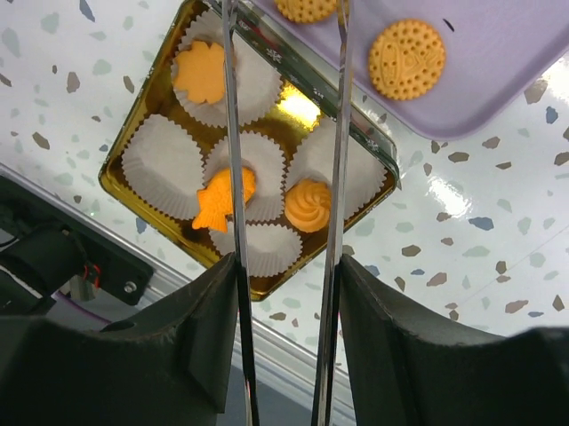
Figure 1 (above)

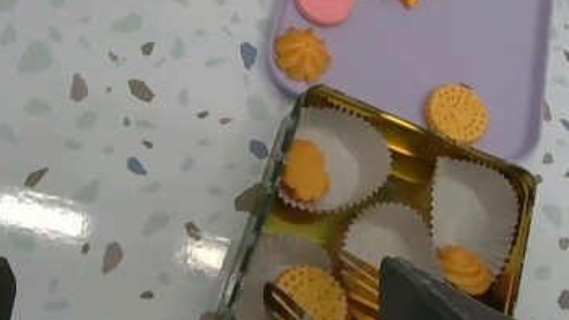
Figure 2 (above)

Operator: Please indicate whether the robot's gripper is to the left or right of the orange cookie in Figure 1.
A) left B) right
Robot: A
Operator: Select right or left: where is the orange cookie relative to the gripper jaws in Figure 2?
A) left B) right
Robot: B
